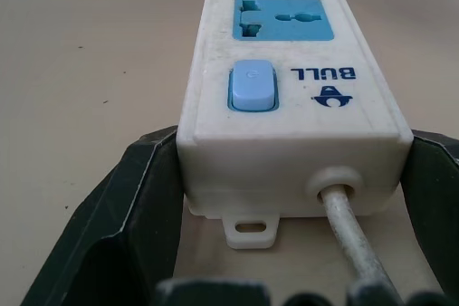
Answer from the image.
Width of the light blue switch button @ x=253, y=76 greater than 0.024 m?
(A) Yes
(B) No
(B)
